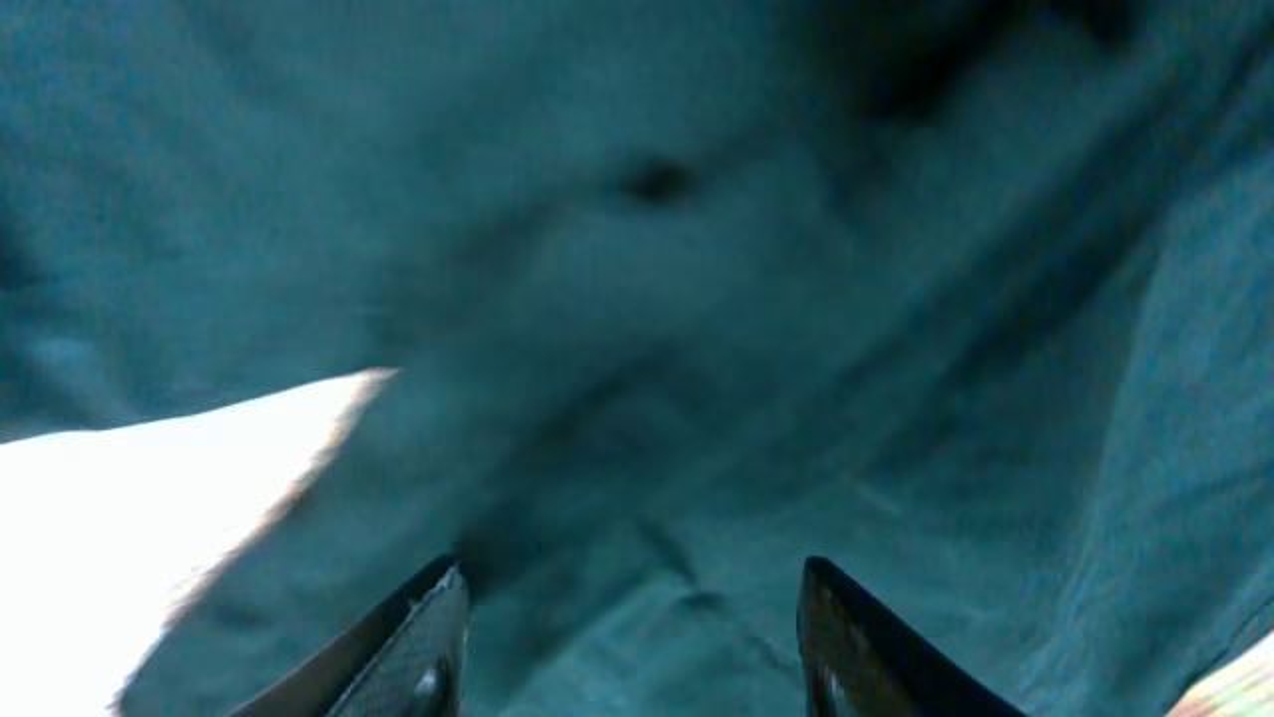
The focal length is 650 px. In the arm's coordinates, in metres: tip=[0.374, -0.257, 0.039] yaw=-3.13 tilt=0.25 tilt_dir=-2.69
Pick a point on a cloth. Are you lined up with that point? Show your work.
Cloth: at (785, 327)
Spot straight below the gripper: (583, 442)
Offset right in the image ≈ 0.044 m
Offset up in the image ≈ 0.022 m
Image right, in the arm's axes = (cos(yaw), sin(yaw)) = (cos(-3.13), sin(-3.13)) = (-1.000, -0.012)
Image up, in the arm's axes = (-sin(yaw), cos(yaw)) = (0.012, -1.000)
Move = offset right × image right + offset up × image up = 0.044 × (-1.000, -0.012) + 0.022 × (0.012, -1.000) = (-0.044, -0.023) m
New position = tip + move = (0.374, -0.257) + (-0.044, -0.023) = (0.330, -0.280) m
Distance to move = √((-0.044)² + (-0.023)²) = 0.050 m
Lined up (within 0.02 m)? 0.050 ≥ 0.02, so no
